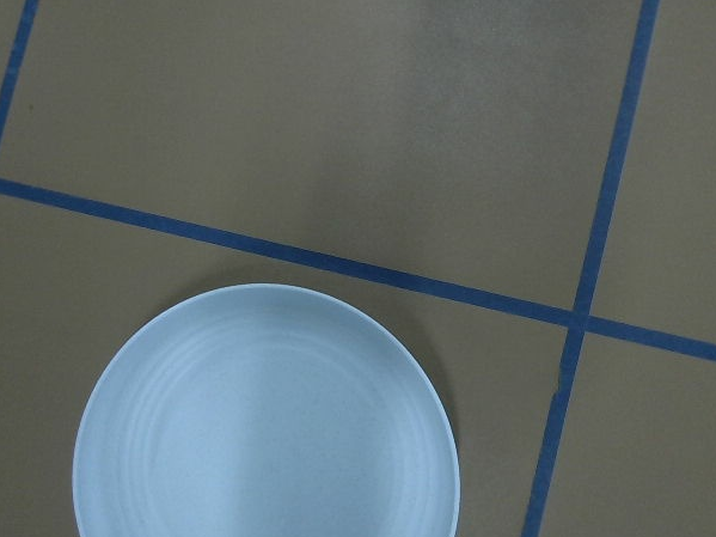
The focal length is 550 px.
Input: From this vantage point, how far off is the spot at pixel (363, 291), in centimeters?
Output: Around 34.8 centimeters.
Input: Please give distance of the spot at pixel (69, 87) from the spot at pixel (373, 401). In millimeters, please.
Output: Somewhere around 288 millimeters.
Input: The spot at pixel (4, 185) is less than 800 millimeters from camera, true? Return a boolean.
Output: true
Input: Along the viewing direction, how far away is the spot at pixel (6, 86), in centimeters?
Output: It's 37.4 centimeters away.
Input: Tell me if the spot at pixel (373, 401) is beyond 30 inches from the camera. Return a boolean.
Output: false
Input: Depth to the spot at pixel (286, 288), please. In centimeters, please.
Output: Somewhere near 32.5 centimeters.
